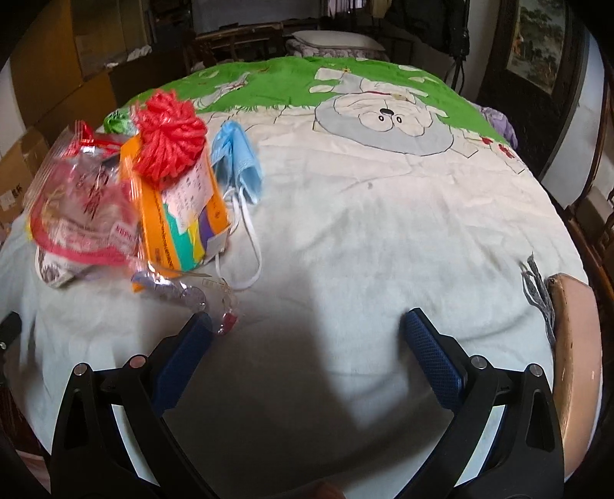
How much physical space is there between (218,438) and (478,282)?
6.17 inches

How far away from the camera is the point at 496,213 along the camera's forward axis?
5.88 inches

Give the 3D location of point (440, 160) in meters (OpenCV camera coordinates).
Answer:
(0.125, -0.080, 0.188)

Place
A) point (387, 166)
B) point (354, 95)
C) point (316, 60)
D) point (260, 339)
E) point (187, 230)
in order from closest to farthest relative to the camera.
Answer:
point (260, 339)
point (187, 230)
point (387, 166)
point (354, 95)
point (316, 60)

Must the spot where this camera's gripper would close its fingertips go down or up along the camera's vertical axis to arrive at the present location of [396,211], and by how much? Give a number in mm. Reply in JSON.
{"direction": "up", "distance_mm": 58}

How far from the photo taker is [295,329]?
0.333ft

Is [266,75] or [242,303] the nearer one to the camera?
[242,303]

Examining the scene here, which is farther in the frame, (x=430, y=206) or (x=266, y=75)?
(x=266, y=75)

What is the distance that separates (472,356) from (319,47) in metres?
1.91

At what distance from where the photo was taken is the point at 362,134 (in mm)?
208

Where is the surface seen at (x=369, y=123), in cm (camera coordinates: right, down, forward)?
(6.7, -13.3, 22.7)

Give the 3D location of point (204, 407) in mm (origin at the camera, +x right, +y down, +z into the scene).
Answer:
(-45, 71, 78)

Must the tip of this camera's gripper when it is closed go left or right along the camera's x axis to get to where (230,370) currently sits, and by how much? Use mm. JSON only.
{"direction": "left", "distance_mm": 35}

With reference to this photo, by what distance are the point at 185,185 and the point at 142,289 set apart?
0.223 feet

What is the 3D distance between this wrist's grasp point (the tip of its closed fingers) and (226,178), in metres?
0.10

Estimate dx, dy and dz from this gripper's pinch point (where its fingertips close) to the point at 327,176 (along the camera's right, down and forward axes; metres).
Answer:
(0.013, -0.086, 0.035)

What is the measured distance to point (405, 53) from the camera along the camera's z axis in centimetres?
145.5

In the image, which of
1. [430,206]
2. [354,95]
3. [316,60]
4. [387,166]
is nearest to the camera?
[430,206]

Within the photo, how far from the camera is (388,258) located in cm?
12.4

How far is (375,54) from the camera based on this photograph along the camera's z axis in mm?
1389

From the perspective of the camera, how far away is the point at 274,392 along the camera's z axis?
84mm

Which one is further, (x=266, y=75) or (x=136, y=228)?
(x=266, y=75)

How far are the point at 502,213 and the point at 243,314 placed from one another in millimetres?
211

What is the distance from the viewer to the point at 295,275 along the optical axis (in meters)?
0.12

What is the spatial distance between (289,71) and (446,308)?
1.520 ft

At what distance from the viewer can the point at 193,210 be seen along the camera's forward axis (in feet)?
0.41

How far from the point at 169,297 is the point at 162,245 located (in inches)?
1.18
